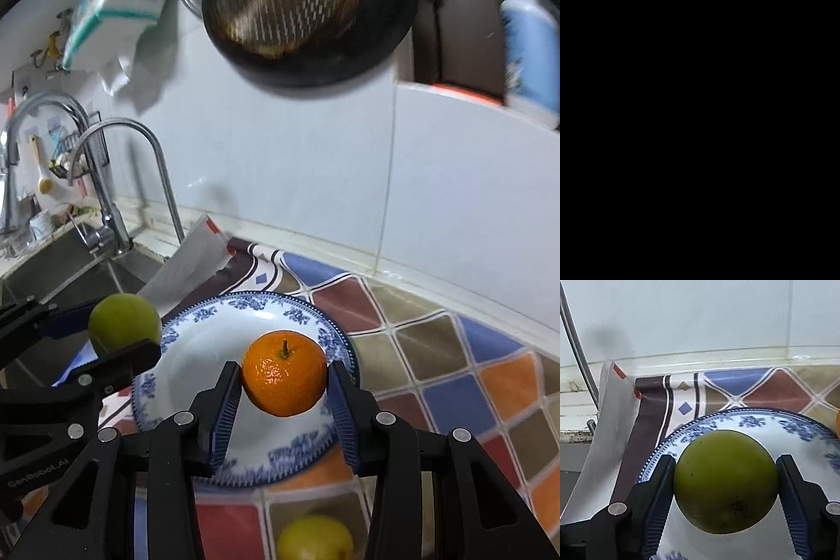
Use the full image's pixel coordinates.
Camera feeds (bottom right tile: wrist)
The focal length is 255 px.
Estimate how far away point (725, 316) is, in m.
0.294
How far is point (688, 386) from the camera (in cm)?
31.2
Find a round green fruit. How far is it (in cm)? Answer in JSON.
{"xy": [725, 481], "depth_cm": 9.4}
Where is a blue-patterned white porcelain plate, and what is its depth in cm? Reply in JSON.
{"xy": [815, 446], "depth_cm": 25.3}
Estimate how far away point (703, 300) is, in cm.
28.1
